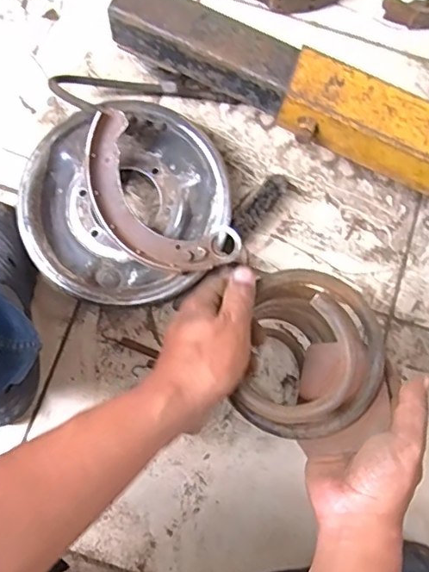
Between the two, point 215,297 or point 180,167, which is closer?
point 215,297

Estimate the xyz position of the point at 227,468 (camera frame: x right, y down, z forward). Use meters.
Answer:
(0.016, 0.228, 0.670)

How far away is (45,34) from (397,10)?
0.525 meters

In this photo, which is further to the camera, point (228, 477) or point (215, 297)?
point (228, 477)

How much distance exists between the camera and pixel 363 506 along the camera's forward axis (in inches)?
14.53

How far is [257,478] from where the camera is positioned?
669 millimetres

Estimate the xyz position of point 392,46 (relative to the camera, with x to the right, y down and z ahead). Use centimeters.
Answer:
(26.9, -36.2, 80.1)

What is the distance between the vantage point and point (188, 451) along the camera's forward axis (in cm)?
66.9

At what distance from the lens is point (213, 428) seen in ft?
2.228

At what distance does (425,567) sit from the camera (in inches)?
24.03

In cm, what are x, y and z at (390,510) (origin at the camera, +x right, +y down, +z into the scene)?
(12.0, 15.2, 36.6)

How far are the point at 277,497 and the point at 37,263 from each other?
41.9 centimetres

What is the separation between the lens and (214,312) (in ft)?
1.252

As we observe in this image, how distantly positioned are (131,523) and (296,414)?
13.96 inches

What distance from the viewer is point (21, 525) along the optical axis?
276 mm

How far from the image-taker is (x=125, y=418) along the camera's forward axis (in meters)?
0.321

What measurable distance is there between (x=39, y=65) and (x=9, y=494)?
665 millimetres

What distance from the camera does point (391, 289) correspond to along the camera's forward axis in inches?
28.63

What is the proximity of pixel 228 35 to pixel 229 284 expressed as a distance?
0.348 metres

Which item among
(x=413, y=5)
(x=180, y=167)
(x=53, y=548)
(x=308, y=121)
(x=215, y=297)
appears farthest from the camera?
(x=413, y=5)

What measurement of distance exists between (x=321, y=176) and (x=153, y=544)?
0.530m

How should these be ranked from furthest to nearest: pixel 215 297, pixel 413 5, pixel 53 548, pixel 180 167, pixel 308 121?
pixel 413 5 → pixel 180 167 → pixel 308 121 → pixel 215 297 → pixel 53 548

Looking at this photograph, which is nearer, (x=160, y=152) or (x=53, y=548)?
(x=53, y=548)
